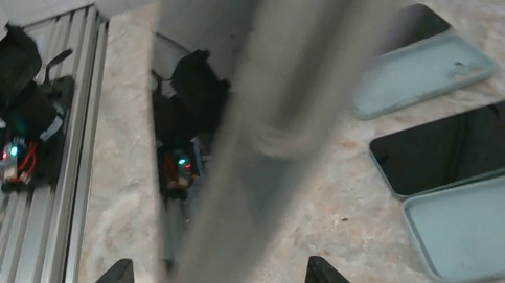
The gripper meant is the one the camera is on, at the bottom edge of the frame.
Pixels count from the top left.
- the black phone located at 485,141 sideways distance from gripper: Right: 23.5 centimetres
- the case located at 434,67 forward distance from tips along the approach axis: 35.9 centimetres
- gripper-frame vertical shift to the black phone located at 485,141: Down: 9.1 centimetres
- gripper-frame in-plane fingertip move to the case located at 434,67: Right: 23.4 centimetres / down: 5.7 centimetres
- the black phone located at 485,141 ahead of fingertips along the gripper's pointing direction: 24.9 centimetres
